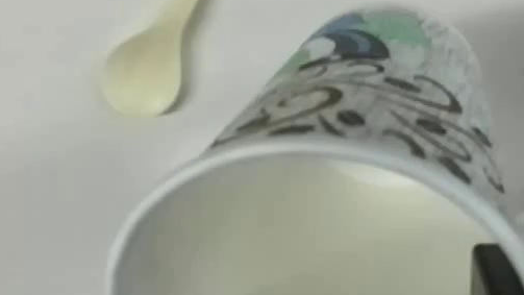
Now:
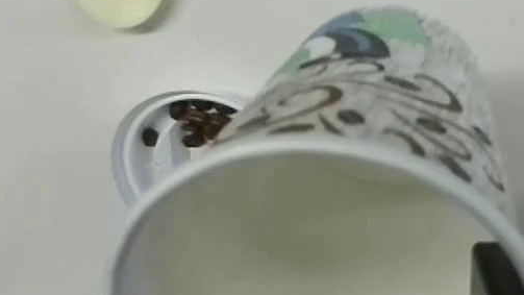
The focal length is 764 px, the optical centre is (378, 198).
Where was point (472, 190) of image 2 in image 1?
moved
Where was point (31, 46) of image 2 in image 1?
[67, 135]
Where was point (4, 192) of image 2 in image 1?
[61, 250]
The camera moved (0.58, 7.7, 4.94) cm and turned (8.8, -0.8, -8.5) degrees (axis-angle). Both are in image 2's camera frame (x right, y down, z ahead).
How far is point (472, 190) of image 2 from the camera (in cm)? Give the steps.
Same point in image 1: it moved, so can't triangulate
Depth by eye: about 13.5 cm
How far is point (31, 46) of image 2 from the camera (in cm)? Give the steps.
Same point in image 1: (67, 135)
Lens distortion: small
With the camera's turn undone = (67, 135) rotated by (-8.8, 0.8, 8.5) degrees = (85, 208)
Disparity in y = 208 - 46 = 162 px
Pixels from centre = 208 - 198 = 10 px
Depth = (focal length * move down - pixels from centre * move ahead) / disparity = (764 * 7.7 - 10 * 4.94) / 162 = (5882.8 - 49.4) / 162 = 5833.4 / 162 = 36.0 cm
